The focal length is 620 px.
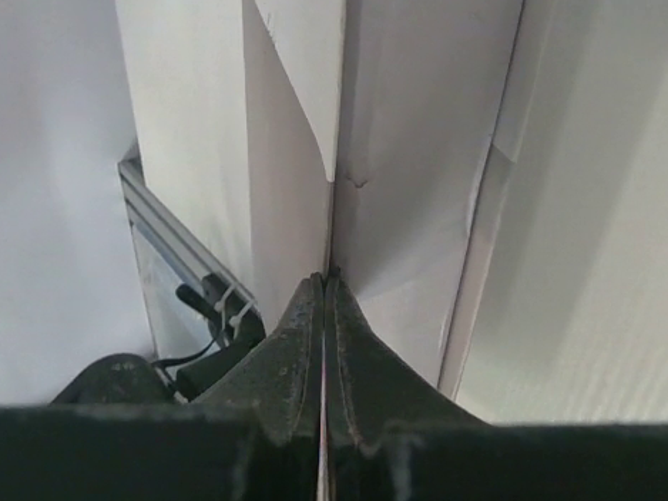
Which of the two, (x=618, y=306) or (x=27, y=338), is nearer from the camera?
(x=618, y=306)

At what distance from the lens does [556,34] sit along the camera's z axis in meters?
0.187

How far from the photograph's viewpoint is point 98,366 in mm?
412

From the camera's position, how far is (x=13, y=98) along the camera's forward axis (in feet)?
1.830

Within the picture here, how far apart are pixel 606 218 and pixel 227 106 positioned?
265 mm

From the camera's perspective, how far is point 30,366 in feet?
2.349

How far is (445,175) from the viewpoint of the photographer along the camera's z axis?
0.183 m

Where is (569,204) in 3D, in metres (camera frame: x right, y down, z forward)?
(0.079, -0.016, 0.206)

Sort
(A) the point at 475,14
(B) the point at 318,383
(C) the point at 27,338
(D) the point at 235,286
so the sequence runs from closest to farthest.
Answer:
(B) the point at 318,383
(A) the point at 475,14
(D) the point at 235,286
(C) the point at 27,338

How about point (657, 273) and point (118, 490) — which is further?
point (657, 273)

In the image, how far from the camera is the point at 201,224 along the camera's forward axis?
514 millimetres

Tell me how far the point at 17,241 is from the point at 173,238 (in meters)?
0.176

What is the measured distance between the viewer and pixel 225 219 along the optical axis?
1.529ft

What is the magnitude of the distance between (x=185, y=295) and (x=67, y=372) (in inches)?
13.54

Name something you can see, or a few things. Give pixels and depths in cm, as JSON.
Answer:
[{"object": "book", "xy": [392, 50], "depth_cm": 14.9}]

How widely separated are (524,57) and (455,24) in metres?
0.047

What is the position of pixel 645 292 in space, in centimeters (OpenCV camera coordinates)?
(9.8, 1.3, 19.4)

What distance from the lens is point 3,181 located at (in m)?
0.591
